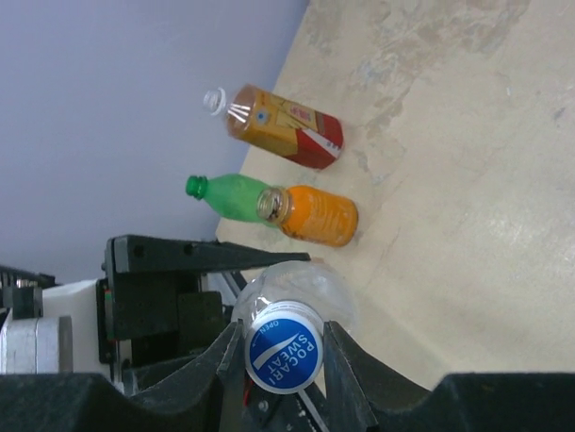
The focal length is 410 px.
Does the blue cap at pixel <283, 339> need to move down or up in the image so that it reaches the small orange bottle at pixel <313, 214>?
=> Up.
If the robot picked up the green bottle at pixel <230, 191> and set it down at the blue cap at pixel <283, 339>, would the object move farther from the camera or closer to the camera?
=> Closer.
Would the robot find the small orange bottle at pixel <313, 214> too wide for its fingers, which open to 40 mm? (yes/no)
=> Yes.
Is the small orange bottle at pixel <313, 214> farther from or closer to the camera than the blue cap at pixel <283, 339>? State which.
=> Farther.
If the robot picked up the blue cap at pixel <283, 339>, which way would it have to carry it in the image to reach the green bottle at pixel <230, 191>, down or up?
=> Up.
